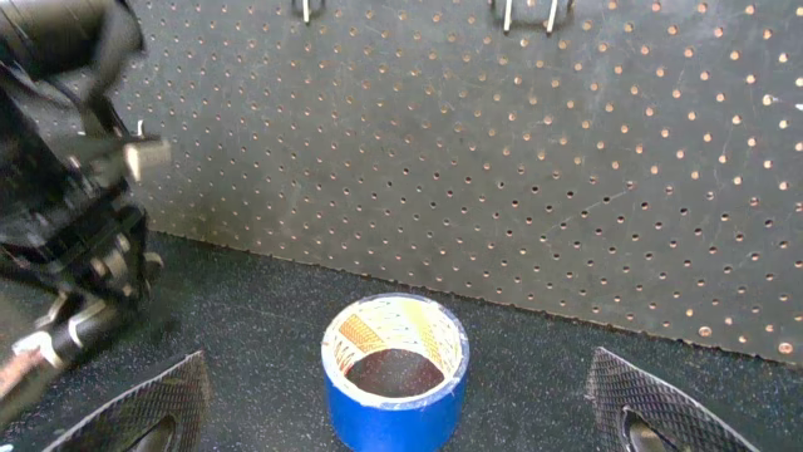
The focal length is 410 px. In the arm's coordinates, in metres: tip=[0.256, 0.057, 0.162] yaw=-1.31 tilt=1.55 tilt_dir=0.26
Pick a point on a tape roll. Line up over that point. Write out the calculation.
Tape roll: pixel (394, 322)
Going straight down, the gripper lands: below the image
Offset right in the image ≈ -0.002 m
Offset up in the image ≈ 0.134 m
Image right, in the arm's axes = (cos(yaw), sin(yaw)) = (cos(-1.31), sin(-1.31)) = (0.258, -0.966)
Image up, in the arm's axes = (-sin(yaw), cos(yaw)) = (0.966, 0.258)
Move = offset right * image right + offset up * image up = -0.002 * (0.258, -0.966) + 0.134 * (0.966, 0.258) = (0.129, 0.037) m
Goal = tip + move = (0.256, 0.057) + (0.129, 0.037) = (0.385, 0.094) m
Distance to move = sqrt(0.129^2 + 0.037^2) = 0.134 m
Lined up before moving (within 0.02 m)? 0.134 >= 0.02, so no
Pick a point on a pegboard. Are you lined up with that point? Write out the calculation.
Pegboard: pixel (553, 173)
Going straight down, the gripper lands: below the image
Offset right in the image ≈ 0.113 m
Offset up in the image ≈ 0.223 m
Image right, in the arm's axes = (cos(yaw), sin(yaw)) = (cos(-1.31), sin(-1.31)) = (0.258, -0.966)
Image up, in the arm's axes = (-sin(yaw), cos(yaw)) = (0.966, 0.258)
Move = offset right * image right + offset up * image up = 0.113 * (0.258, -0.966) + 0.223 * (0.966, 0.258) = (0.245, -0.052) m
Goal = tip + move = (0.256, 0.057) + (0.245, -0.052) = (0.501, 0.005) m
Distance to move = sqrt(0.245^2 + (-0.052)^2) = 0.250 m
Lined up (within 0.02 m)? 0.250 >= 0.02, so no
